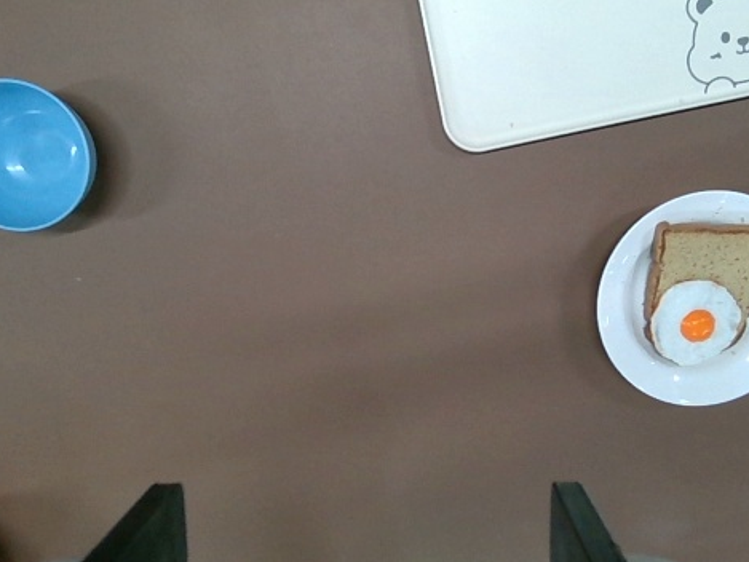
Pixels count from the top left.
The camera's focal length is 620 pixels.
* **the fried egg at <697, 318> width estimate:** 0.088 metres
